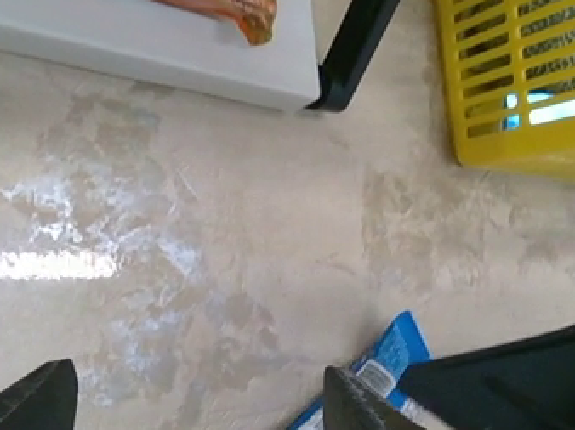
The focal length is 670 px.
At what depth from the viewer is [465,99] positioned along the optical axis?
1.618 feet

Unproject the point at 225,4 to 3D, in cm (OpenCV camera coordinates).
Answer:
(-2.9, -9.5, 30.7)

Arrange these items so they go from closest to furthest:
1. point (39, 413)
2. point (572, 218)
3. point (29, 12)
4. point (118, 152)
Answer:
point (39, 413) < point (29, 12) < point (118, 152) < point (572, 218)

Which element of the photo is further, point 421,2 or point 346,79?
point 421,2

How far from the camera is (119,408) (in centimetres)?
29.1

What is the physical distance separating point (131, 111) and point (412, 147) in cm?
22.3

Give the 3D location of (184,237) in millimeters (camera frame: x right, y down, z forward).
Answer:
(-52, 11, 332)

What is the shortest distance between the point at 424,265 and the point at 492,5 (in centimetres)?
18.6

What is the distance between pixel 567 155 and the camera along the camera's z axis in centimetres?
45.7

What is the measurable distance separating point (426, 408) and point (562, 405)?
0.163 ft

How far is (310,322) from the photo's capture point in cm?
38.2

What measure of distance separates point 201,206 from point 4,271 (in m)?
0.109

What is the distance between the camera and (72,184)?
29.6 centimetres

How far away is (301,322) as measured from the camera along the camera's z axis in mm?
376

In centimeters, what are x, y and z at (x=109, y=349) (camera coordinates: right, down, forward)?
(-8.1, 6.1, 29.3)

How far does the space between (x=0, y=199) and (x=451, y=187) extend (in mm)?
333

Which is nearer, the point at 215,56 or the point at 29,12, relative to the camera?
the point at 29,12

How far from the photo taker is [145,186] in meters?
0.322

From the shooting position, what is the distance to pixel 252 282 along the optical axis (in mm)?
357

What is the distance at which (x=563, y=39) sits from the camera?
1.425 ft

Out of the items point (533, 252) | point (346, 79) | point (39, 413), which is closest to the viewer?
point (39, 413)

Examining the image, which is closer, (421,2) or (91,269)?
(91,269)

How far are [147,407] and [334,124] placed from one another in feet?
0.700
